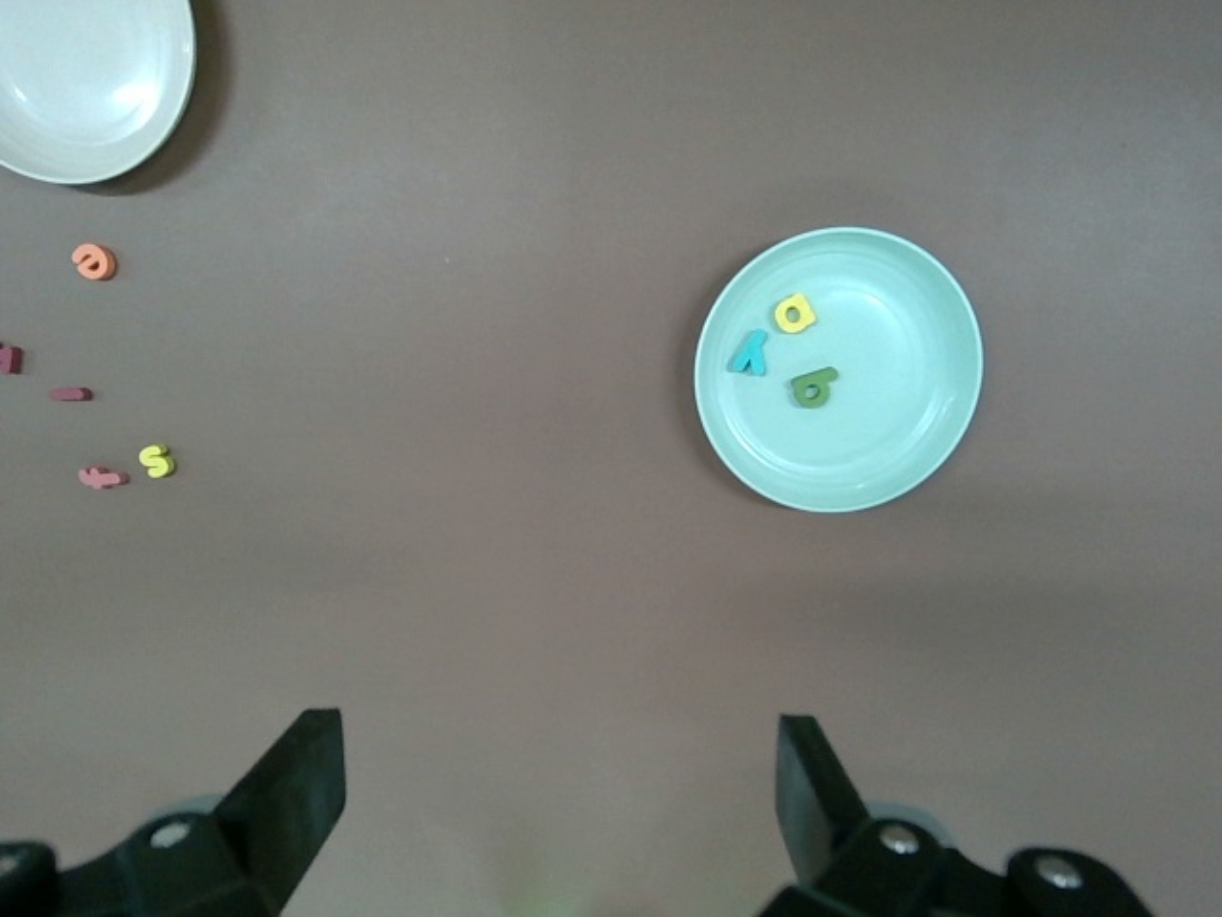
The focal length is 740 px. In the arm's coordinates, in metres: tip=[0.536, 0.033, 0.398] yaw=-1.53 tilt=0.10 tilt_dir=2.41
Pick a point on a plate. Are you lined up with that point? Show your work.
Plate: at (833, 411)
Spot straight below the gripper: (632, 441)
Offset right in the picture ≈ 0.148 m
Offset up in the picture ≈ 0.022 m
Picture right, in the arm's axes = (cos(yaw), sin(yaw)) = (cos(-1.53), sin(-1.53)) = (0.041, -0.999)
Picture up, in the arm's axes = (-sin(yaw), cos(yaw)) = (0.999, 0.041)
Move = offset right * picture right + offset up * picture up = 0.148 * (0.041, -0.999) + 0.022 * (0.999, 0.041) = (0.028, -0.147) m
Goal = tip + move = (0.536, 0.033) + (0.028, -0.147) = (0.564, -0.114) m
Distance to move = sqrt(0.028^2 + (-0.147)^2) = 0.150 m
Lined up (within 0.02 m)? 0.150 >= 0.02, so no
